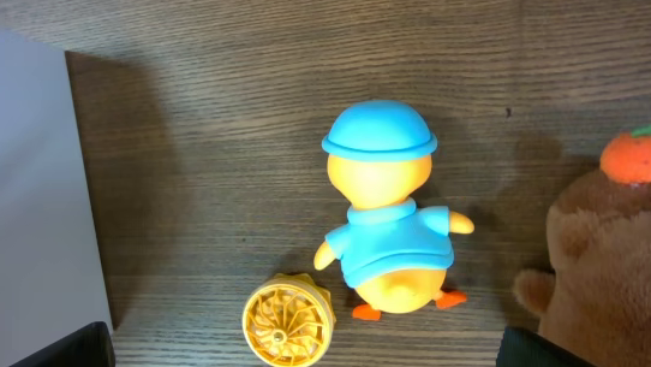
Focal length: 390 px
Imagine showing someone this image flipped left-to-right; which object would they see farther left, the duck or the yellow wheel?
the duck
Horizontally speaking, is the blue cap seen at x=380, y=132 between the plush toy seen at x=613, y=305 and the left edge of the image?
yes
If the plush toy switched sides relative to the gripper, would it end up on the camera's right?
no
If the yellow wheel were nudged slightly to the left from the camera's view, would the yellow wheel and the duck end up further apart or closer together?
further apart
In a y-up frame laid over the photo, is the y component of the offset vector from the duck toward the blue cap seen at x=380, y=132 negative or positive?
positive
